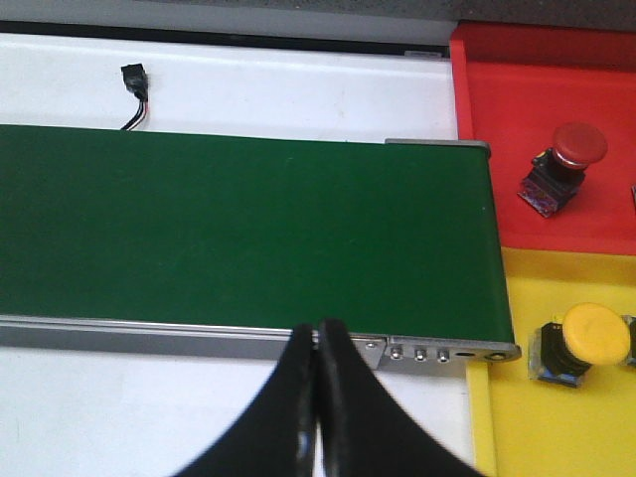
### Looking at a transparency of this image from its reverse side, is the yellow mushroom-cap button at x=597, y=338 to the right or left?
(A) left (B) right
(A)

### In the camera image, with column numbers increasing leftward, does the red button at x=579, y=144 have a smaller or larger column number than the gripper?
(A) larger (B) smaller
(B)

### To nudge the yellow mushroom-cap button at x=597, y=338 with the gripper, which way should the gripper head, right or left, from the camera's view?
(A) left (B) right
(B)

